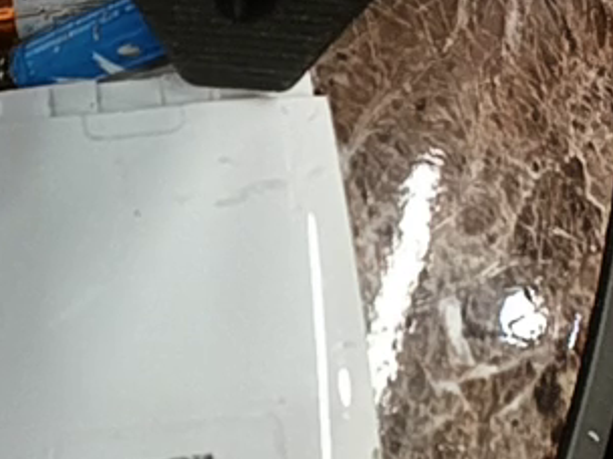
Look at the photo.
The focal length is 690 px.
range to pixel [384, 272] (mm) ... 110
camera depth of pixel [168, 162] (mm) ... 89
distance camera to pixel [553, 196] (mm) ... 120
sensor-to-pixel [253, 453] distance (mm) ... 82
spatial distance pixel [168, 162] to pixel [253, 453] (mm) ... 39
